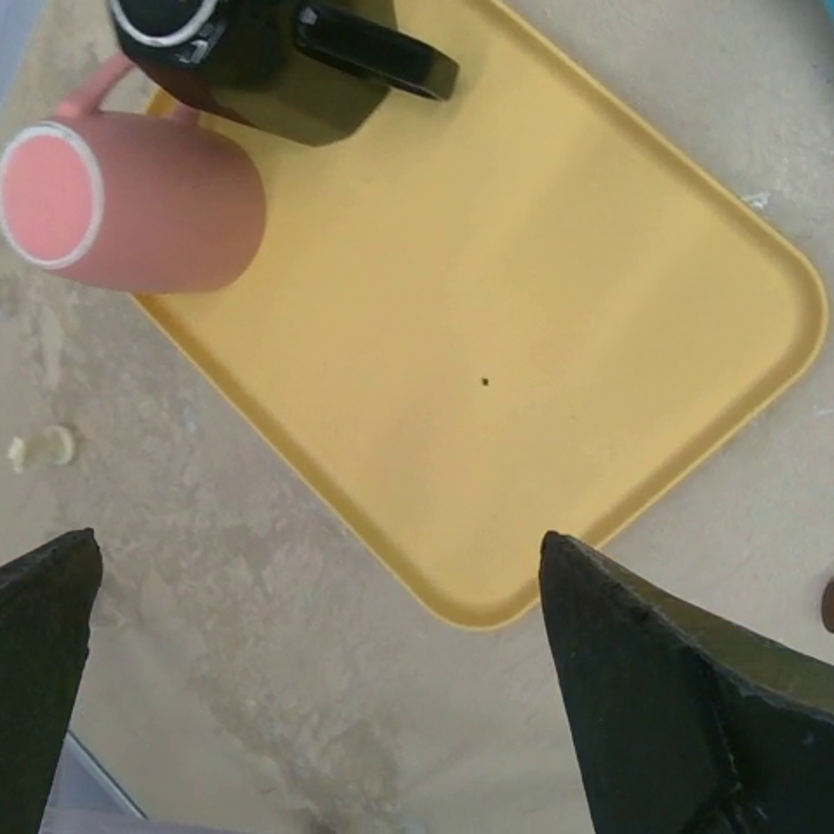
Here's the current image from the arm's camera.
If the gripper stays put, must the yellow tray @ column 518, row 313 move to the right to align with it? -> no
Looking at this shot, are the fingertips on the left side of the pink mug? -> no
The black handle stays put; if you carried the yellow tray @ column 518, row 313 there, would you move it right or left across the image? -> left
